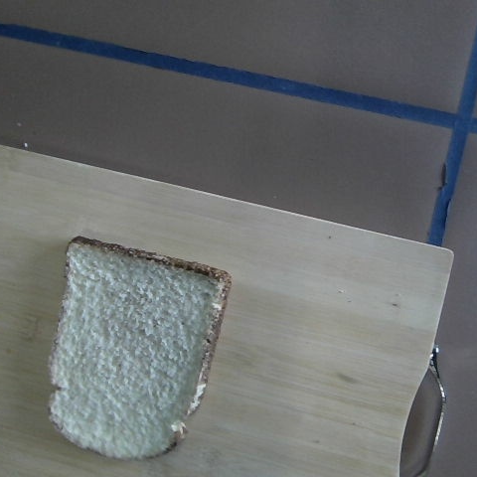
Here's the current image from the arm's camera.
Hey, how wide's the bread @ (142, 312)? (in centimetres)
10.9

